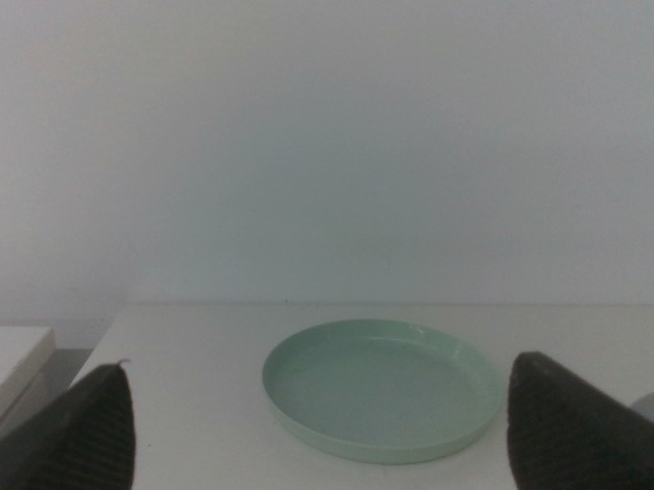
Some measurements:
the mint green bowl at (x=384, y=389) left/right from fingers:
Right: 0.065 meters
the mint green bowl approach depth from the jaw tips:
0.324 meters
